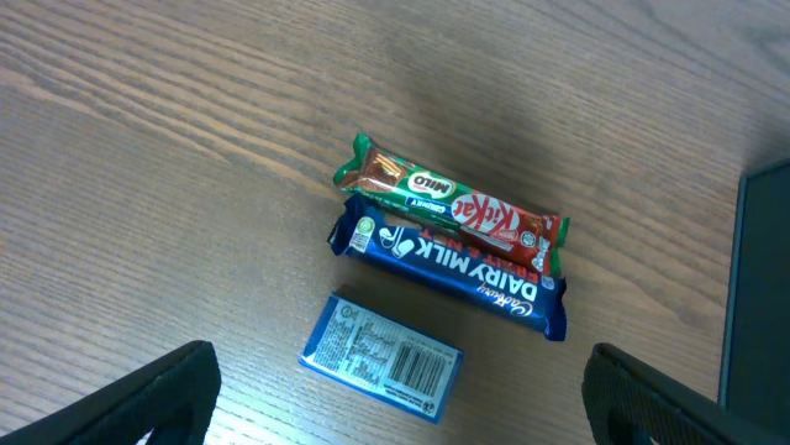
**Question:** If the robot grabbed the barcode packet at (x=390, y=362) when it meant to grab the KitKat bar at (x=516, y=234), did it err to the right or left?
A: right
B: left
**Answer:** B: left

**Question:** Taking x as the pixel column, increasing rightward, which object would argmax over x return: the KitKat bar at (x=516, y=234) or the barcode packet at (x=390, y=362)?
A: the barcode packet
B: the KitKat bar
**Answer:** B: the KitKat bar

